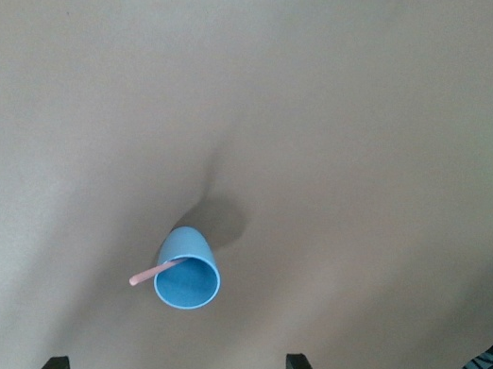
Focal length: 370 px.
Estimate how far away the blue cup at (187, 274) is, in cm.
49.5
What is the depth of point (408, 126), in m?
0.483
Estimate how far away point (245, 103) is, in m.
0.453
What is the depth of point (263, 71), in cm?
43.9
